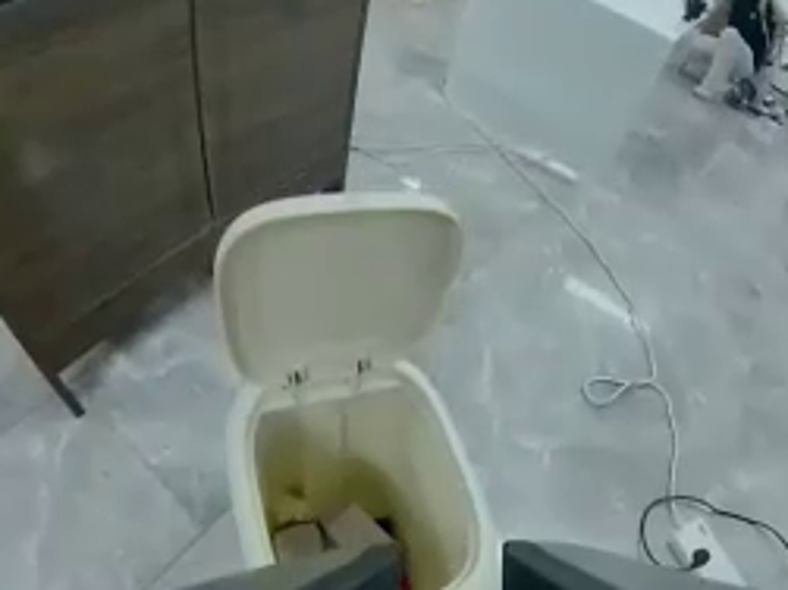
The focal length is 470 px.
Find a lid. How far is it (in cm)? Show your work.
Pixel: (324, 284)
Edges: (218, 302), (457, 266)
Apparent size = √((457 − 218)² + (302 − 266)²) = 242 px
Actual size ≈ 18.6 cm
Depth = focal length × actual size / apparent size = 470 × 18.6 / 242 = 36.1 cm
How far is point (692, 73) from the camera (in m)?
3.166
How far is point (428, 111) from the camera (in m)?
1.667
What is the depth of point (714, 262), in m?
1.545
